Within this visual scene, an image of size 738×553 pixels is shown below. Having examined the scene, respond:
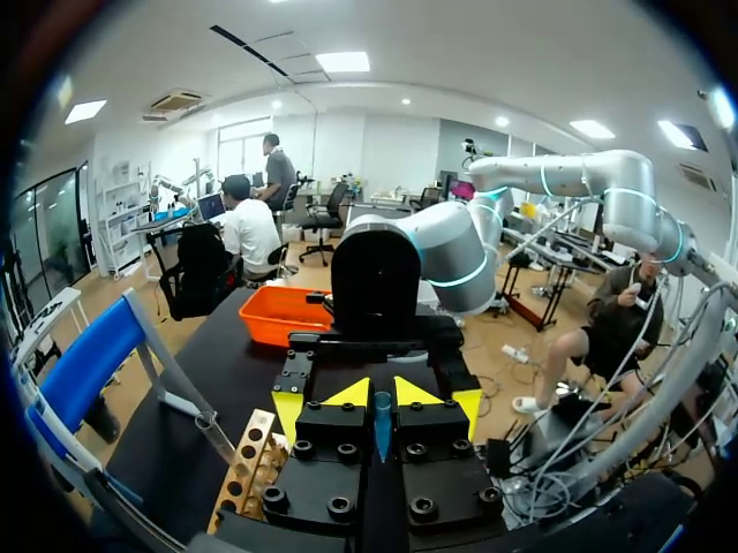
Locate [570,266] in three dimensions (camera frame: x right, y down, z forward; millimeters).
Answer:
(1527, -176, 1543)

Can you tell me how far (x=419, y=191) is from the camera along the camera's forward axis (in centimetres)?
484.0

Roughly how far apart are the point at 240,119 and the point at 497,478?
6.469m

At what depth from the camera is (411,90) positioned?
274.3 centimetres

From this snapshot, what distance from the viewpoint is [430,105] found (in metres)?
3.336

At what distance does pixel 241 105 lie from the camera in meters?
2.870

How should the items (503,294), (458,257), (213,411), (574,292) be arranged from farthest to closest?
(574,292)
(503,294)
(213,411)
(458,257)

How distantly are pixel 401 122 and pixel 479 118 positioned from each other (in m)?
1.560

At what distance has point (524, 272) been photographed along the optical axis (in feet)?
11.247

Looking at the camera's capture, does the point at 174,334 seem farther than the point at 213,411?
Yes

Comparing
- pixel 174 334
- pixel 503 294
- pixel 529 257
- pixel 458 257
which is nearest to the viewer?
pixel 458 257

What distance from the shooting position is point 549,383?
1.149 m

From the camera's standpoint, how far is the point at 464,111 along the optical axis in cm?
332.2

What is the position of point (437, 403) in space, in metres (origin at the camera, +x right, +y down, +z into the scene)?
(0.021, 0.044, 0.083)

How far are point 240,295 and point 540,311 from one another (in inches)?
110.84

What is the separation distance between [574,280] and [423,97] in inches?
155.24

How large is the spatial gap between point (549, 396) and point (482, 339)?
0.788m

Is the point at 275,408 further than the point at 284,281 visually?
No

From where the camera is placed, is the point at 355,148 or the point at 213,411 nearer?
the point at 213,411

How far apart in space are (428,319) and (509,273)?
256.7 cm

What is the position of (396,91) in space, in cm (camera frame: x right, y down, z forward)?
(23.2, -303.4, 286.5)

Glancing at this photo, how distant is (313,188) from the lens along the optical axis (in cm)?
407.6

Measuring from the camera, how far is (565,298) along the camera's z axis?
268.3cm
